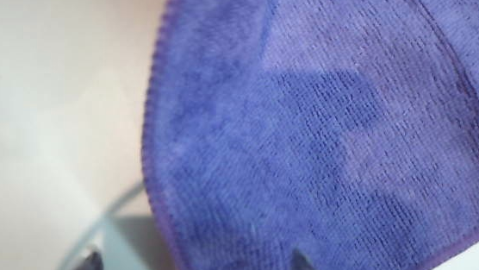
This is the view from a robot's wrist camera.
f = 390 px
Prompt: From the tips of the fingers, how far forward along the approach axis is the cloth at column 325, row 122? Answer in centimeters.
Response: 7.6 centimeters

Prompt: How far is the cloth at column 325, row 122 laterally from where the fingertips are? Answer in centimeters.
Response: Right by 4.6 centimeters

